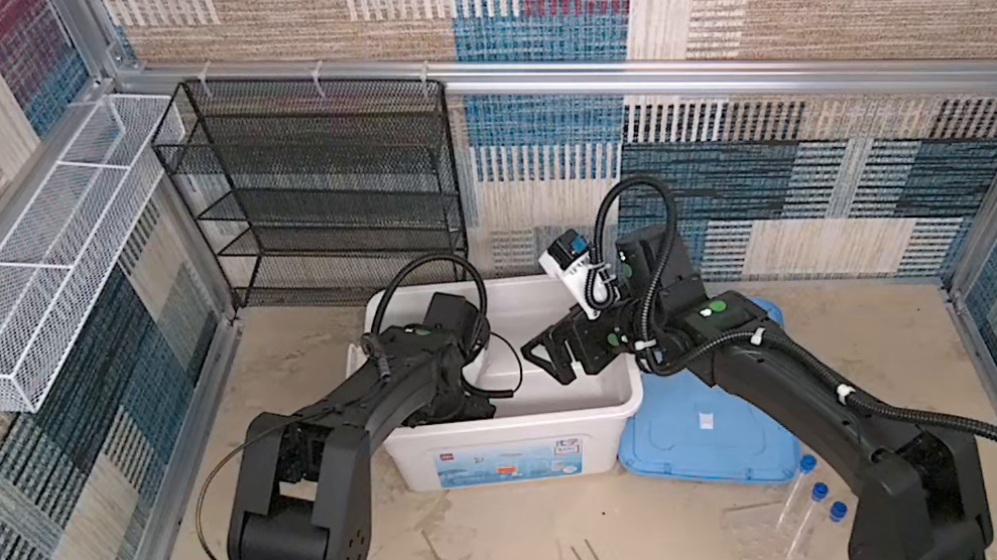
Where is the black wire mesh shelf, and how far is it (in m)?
(291, 182), 1.109 m
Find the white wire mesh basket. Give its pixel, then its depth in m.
(8, 350), 0.711 m
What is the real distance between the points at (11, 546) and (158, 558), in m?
0.214
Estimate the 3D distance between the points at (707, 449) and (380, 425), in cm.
52.3
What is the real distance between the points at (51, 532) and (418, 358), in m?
0.470
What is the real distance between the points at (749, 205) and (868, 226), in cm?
20.3
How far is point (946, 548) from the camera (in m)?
0.564
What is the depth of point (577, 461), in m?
0.973
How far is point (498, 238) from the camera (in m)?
1.202
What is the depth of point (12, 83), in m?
0.805
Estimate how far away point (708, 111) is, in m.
1.055
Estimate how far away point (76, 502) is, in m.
0.878
